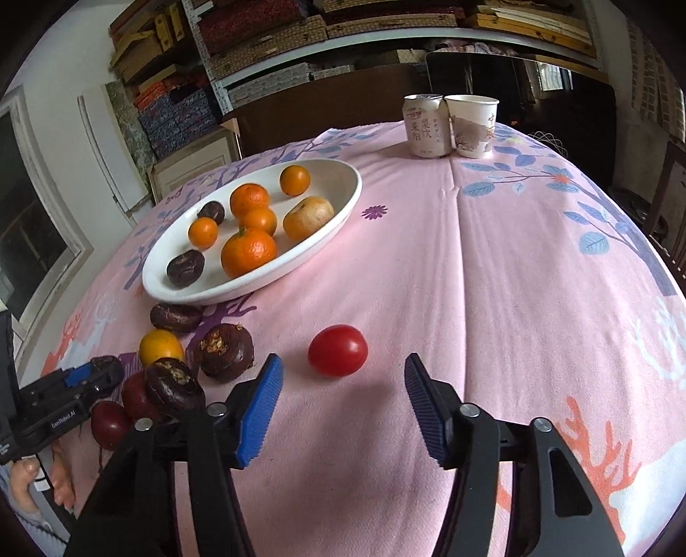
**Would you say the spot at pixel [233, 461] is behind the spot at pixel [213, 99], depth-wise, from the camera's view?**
no

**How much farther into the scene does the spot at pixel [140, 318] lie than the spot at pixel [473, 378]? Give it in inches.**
4.4 in

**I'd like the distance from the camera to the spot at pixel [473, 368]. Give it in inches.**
4.8 in

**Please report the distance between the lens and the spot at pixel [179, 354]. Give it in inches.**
6.4 in

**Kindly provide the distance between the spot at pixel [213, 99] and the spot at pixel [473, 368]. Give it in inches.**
58.2 in

